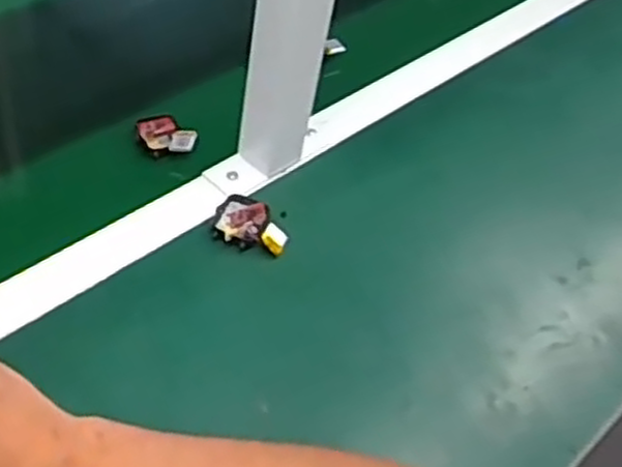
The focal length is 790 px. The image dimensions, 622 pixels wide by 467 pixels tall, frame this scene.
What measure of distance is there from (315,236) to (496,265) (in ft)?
0.454

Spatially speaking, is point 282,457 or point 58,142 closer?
point 282,457

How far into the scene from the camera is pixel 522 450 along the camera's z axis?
0.524 metres

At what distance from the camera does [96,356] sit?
51.0 cm

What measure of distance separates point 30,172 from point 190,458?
714mm

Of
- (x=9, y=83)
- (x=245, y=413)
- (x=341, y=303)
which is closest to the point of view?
(x=245, y=413)

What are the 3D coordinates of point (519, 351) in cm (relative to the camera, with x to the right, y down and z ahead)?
(14.2, 8.1, 57.4)

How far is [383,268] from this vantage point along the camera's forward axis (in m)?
0.590

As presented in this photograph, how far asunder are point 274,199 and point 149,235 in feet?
0.335

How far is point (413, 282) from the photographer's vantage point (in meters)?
0.588

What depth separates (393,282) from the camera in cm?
58.3

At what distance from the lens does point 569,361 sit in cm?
57.4

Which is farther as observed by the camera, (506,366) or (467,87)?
(467,87)

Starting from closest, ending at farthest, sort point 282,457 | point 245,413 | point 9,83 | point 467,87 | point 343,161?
point 282,457 < point 245,413 < point 343,161 < point 467,87 < point 9,83

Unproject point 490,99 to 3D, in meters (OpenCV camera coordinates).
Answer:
(0.174, -0.132, 0.795)

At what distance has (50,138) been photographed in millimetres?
996

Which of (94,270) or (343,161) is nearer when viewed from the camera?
(94,270)

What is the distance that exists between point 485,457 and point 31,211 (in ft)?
2.398

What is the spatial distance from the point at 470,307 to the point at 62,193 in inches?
25.21

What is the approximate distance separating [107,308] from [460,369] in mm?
243

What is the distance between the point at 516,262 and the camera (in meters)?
0.628

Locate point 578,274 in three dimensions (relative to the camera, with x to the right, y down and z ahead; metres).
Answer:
(0.199, 0.030, 0.627)

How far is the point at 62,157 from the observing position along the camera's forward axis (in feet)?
3.317
